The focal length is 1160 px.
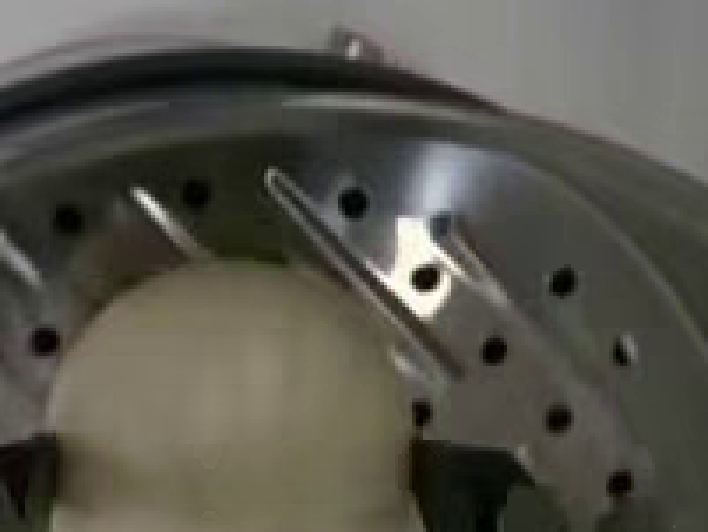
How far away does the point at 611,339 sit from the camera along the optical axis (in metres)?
0.281

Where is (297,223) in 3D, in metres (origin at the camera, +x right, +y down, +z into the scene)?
(-0.013, -0.009, 0.252)

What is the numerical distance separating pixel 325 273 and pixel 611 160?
0.274 feet

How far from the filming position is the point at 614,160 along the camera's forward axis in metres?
0.190

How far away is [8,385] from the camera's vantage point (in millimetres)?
241

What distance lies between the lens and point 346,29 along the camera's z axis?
0.395m

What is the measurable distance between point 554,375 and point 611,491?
3.6 centimetres

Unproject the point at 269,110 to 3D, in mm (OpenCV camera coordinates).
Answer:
(-14, -24, 178)

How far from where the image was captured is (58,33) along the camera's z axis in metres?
0.366

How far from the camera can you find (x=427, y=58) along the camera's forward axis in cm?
40.7

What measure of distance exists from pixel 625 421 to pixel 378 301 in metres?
0.070

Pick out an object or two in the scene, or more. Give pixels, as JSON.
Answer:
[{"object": "bun", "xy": [230, 413]}]

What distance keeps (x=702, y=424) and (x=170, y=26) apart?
0.204 metres

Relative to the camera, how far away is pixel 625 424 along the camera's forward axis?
0.288 metres

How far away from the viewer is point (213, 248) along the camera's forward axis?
0.248 metres
